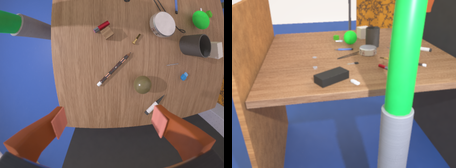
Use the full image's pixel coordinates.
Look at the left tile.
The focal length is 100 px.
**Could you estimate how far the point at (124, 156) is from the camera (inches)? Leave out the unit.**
14.9

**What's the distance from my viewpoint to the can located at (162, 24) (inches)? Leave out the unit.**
9.9

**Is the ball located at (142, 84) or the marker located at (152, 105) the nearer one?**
ball

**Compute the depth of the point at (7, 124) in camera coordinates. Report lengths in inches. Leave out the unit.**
49.2

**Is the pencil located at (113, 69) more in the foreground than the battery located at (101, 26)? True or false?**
false

